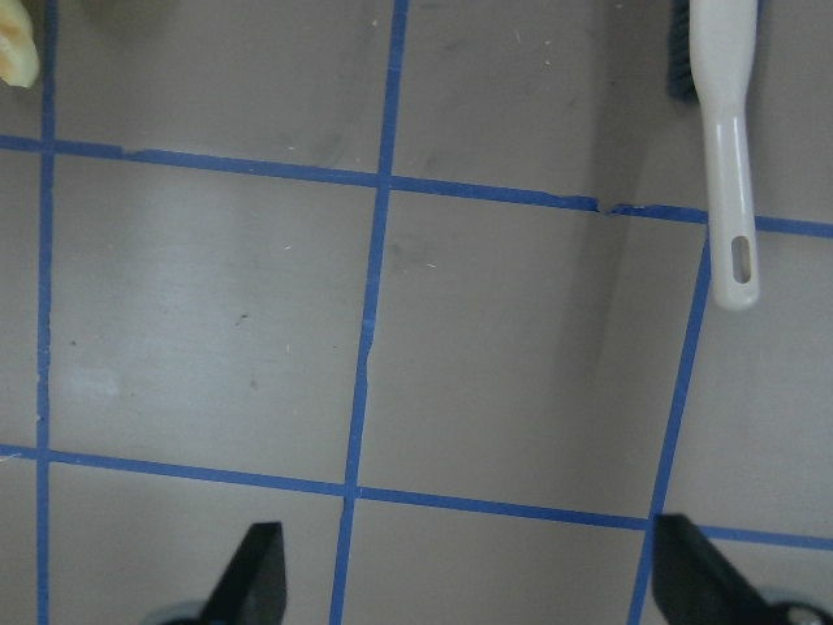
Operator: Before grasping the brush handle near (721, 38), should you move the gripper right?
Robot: yes
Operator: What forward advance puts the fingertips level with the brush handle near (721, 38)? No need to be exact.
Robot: about 22cm
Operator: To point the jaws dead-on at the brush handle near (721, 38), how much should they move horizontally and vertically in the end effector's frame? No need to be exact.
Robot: right by 17cm / up by 20cm
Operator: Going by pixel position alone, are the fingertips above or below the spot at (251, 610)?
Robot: above
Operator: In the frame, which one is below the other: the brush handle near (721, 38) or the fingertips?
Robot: the fingertips
